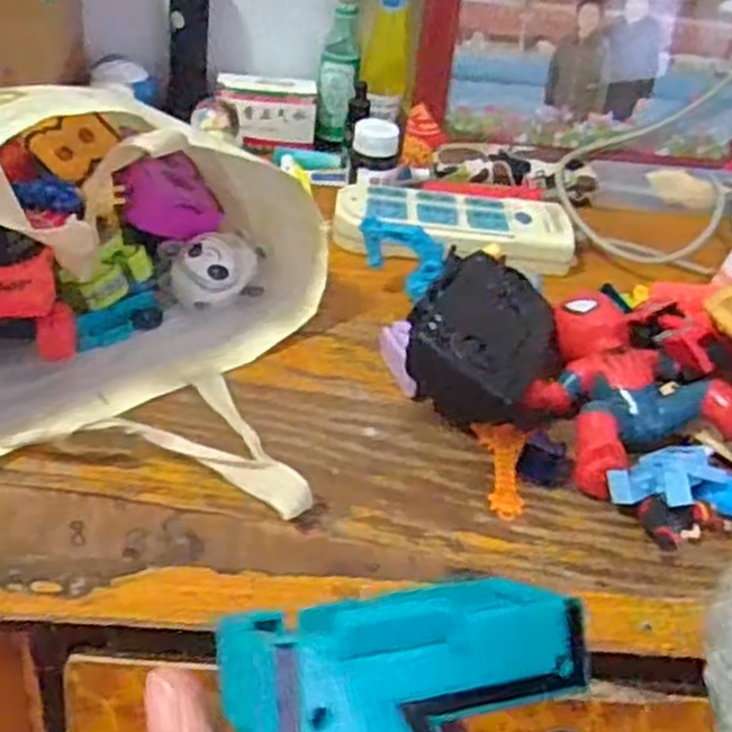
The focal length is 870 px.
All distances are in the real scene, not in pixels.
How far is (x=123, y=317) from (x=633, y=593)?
384mm

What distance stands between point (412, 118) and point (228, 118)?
19.0 centimetres

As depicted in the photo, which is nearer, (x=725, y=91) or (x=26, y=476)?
(x=26, y=476)

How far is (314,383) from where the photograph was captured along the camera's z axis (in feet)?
1.975

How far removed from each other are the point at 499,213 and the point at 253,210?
0.227 meters

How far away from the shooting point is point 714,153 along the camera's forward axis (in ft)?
3.000

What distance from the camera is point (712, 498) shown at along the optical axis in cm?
52.4

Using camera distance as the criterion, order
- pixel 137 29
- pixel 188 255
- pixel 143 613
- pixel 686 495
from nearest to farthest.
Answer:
pixel 143 613 → pixel 686 495 → pixel 188 255 → pixel 137 29

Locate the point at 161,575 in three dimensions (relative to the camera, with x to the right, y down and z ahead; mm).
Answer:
(-107, 109, 452)

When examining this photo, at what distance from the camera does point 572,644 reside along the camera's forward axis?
18.3cm

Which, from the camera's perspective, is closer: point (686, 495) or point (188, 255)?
point (686, 495)

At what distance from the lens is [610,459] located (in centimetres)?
52.5

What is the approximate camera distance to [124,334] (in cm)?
61.5

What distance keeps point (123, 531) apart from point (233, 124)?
18.51 inches

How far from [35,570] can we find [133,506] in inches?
2.53

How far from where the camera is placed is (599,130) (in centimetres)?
91.2

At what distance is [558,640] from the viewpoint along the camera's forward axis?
183 mm

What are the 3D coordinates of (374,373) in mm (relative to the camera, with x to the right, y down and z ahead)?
(6, 6, 617)

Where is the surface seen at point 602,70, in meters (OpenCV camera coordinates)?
(0.236, -0.296, 0.882)

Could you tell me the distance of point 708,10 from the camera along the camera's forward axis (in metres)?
0.865

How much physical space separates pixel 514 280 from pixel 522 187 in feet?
0.787

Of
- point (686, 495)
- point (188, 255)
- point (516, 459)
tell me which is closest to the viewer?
point (686, 495)

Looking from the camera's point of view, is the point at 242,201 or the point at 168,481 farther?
the point at 242,201
